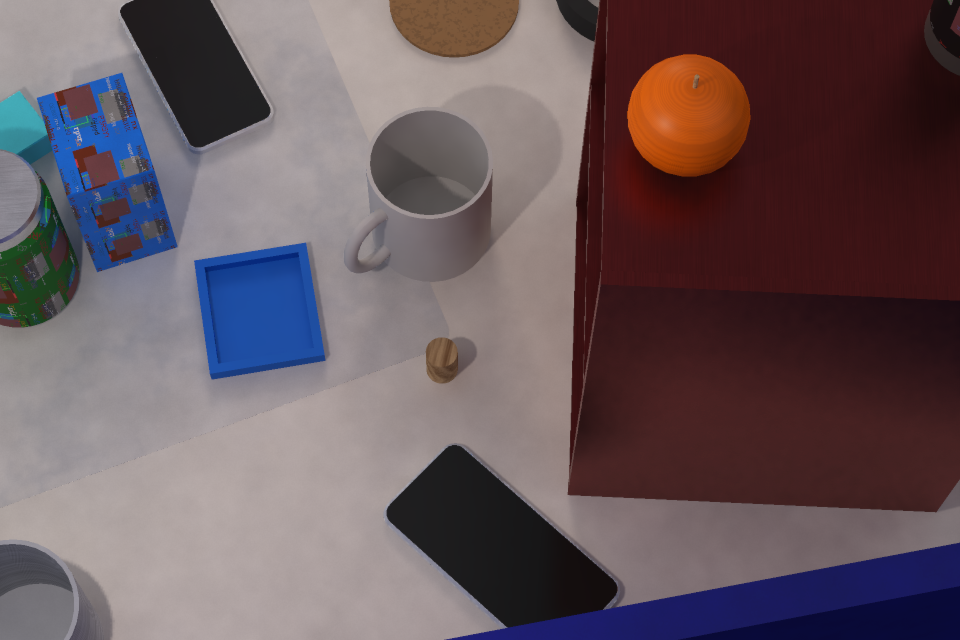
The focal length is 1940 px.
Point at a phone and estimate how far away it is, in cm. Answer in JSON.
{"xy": [495, 544], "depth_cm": 132.0}
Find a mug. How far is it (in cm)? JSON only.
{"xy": [426, 182], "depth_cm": 143.7}
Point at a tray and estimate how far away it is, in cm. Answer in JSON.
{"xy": [259, 311], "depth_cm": 139.4}
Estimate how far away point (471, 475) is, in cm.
134.0
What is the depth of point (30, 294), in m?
1.343
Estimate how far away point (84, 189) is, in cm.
130.2
